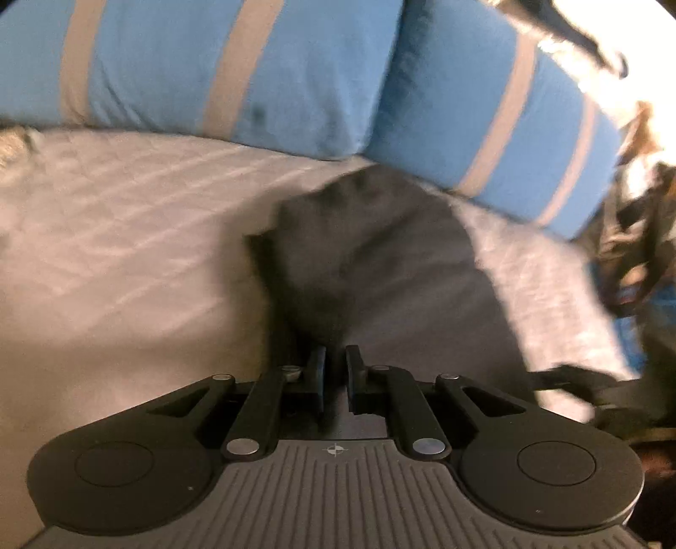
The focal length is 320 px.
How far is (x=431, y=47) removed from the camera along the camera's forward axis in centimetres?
31.0

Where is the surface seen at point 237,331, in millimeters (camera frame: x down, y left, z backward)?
(38, 73, -227)

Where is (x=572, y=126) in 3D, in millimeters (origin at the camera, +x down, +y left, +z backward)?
(-274, -420, -380)

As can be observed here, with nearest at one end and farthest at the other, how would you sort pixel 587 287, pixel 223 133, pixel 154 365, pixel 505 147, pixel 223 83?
pixel 154 365
pixel 223 83
pixel 223 133
pixel 505 147
pixel 587 287

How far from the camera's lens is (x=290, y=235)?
20.1 cm

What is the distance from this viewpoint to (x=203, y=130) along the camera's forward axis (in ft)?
1.088

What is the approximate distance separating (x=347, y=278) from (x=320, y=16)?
314mm

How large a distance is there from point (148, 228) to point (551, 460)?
0.313 meters

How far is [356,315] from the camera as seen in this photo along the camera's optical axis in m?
0.172

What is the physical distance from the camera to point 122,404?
0.536ft

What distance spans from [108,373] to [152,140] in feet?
0.936

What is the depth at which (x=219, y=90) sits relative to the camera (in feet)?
0.955

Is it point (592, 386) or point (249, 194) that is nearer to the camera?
point (592, 386)

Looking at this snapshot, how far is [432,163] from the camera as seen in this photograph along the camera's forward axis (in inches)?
16.49

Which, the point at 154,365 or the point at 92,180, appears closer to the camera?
the point at 154,365

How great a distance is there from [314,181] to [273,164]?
5.6 centimetres

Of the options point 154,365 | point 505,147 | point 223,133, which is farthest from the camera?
point 505,147

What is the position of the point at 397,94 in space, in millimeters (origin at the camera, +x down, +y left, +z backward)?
(-246, -83, -354)

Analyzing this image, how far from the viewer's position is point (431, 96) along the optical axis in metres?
0.350

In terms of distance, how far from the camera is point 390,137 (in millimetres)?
393

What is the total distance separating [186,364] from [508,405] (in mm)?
199

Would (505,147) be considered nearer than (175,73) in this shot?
No

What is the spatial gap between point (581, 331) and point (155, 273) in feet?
2.002
